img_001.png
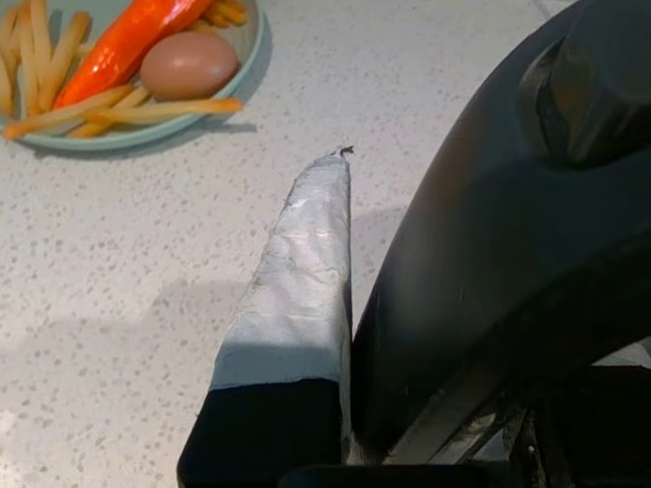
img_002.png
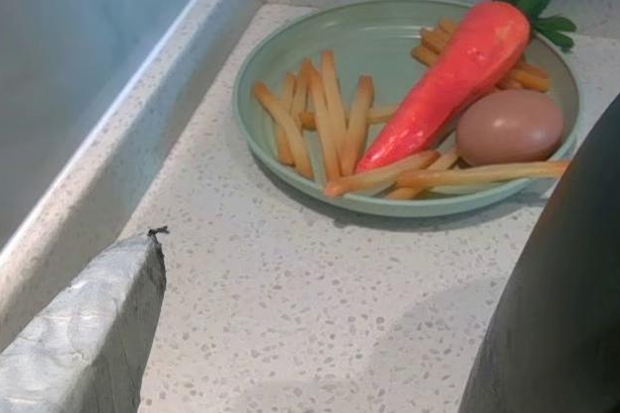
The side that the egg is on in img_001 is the left.
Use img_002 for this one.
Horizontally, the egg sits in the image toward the right.
